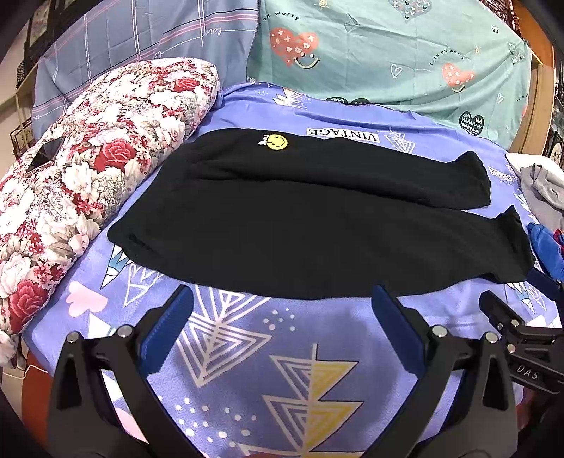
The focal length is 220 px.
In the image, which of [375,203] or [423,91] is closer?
[375,203]

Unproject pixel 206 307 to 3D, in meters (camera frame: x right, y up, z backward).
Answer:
(-0.071, -0.079, -0.186)

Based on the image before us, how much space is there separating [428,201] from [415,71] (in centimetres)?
53.9

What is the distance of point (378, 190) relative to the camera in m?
0.32

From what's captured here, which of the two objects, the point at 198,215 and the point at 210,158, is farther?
the point at 210,158

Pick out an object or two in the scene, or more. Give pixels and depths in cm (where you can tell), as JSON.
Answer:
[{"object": "floral pillow", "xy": [81, 176]}, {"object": "purple bedsheet", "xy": [282, 352], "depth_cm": 15.6}, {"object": "teal sheet", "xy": [388, 53], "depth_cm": 46.4}]

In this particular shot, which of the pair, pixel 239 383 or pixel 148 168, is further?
pixel 148 168

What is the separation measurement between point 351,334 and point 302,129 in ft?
1.42

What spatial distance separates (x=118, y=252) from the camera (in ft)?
0.75

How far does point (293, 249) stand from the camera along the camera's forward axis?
24.0 cm

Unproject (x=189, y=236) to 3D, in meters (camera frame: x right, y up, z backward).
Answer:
(-0.111, -0.015, -0.244)

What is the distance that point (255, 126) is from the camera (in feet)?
1.54

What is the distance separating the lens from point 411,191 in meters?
0.31

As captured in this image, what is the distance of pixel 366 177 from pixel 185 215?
11.04 inches

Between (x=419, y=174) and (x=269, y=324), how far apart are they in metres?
0.38

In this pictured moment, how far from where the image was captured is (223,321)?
17.7 cm

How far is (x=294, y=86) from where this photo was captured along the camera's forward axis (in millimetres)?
627

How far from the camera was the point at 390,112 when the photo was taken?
1.820 ft
